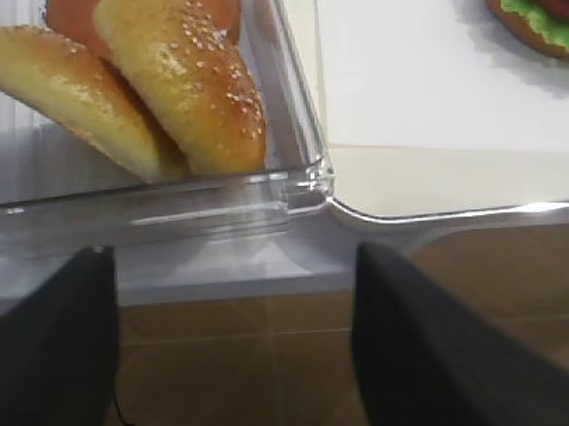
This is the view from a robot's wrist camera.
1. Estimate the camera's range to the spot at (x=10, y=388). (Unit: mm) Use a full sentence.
The spot at (x=10, y=388) is at a depth of 71 mm.
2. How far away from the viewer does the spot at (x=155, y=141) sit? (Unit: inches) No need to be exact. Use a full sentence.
The camera is separated from the spot at (x=155, y=141) by 9 in.
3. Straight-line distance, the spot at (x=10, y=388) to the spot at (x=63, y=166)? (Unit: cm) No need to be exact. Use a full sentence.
The straight-line distance between the spot at (x=10, y=388) and the spot at (x=63, y=166) is 24 cm.
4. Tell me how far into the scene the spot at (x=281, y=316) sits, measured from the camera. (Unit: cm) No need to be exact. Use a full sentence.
The estimated depth of the spot at (x=281, y=316) from the camera is 111 cm.
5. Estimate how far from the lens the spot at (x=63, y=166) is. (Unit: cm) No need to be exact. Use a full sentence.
Relative to the camera, the spot at (x=63, y=166) sits at a depth of 30 cm.
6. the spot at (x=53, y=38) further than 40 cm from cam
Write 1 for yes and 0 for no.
0
